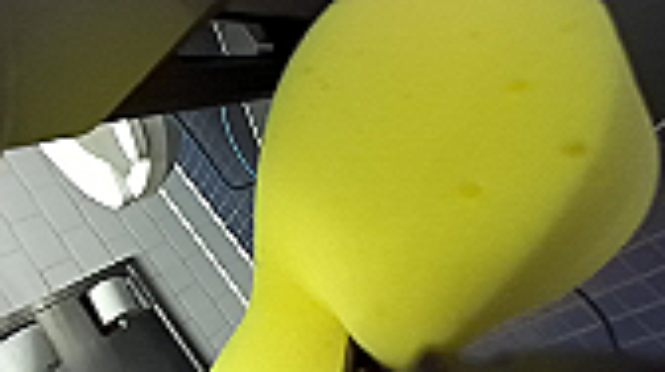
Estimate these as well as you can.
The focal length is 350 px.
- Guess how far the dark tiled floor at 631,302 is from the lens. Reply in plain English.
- The range from the camera to the dark tiled floor at 631,302 is 64 centimeters.
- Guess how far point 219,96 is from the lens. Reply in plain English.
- The range from the camera to point 219,96 is 16 centimeters.
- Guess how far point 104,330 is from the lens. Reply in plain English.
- The range from the camera to point 104,330 is 79 centimeters.
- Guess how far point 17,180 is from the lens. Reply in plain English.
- The range from the camera to point 17,180 is 88 centimeters.
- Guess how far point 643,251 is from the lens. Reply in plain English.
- The range from the camera to point 643,251 is 60 centimeters.
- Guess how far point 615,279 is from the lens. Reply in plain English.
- The range from the camera to point 615,279 is 64 centimeters.
